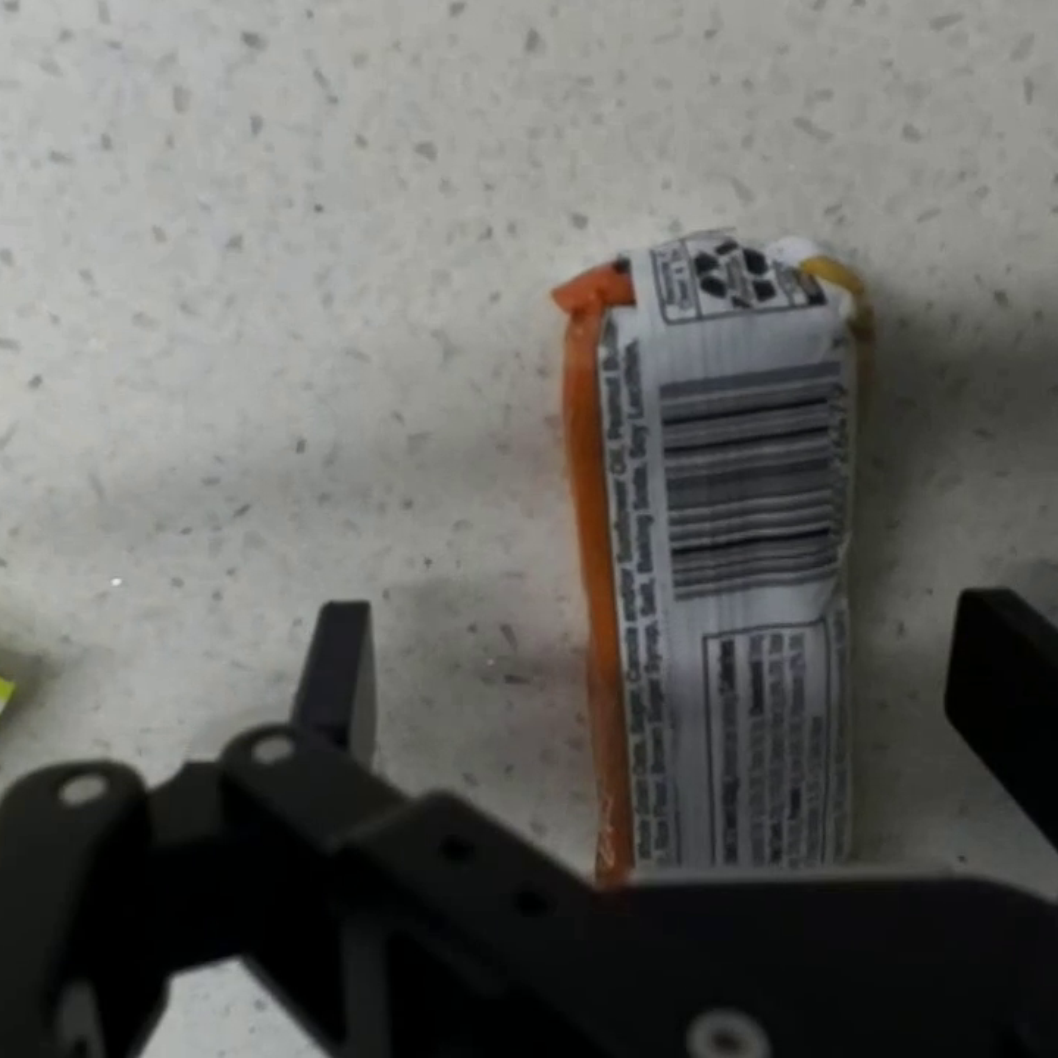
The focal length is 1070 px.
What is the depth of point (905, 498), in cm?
17.8
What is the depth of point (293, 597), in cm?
18.0
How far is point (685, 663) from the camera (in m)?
0.159
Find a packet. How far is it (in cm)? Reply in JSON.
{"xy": [722, 325], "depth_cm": 14.3}
